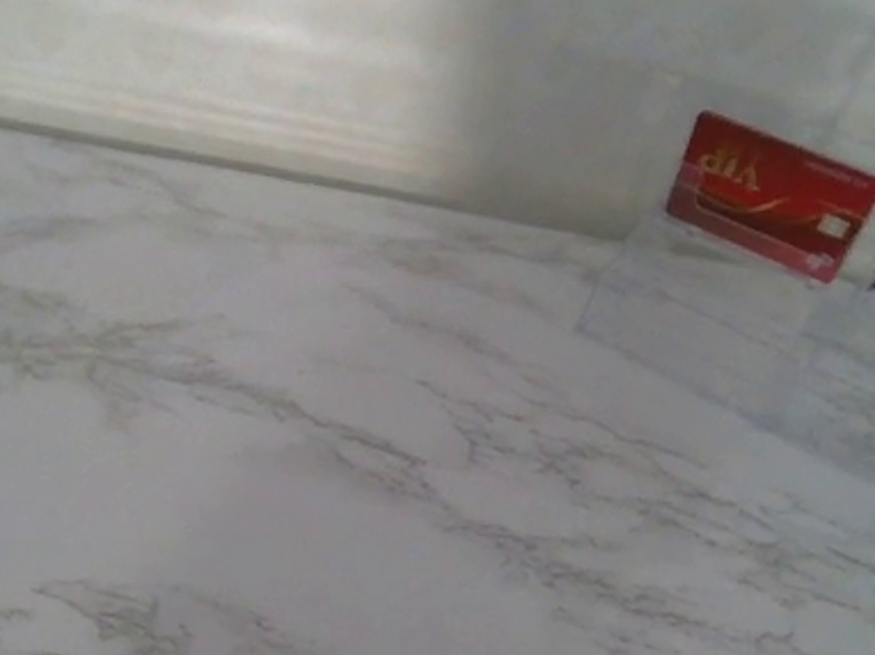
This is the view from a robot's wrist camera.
**Question:** The red card width in inches?
**Answer:** Roughly 2.1 in

**Question:** Where in the image can you see the tabletop?
**Answer:** (172, 493)

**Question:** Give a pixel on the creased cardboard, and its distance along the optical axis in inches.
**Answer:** Creased cardboard not visible

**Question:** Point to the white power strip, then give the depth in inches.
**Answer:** White power strip not found

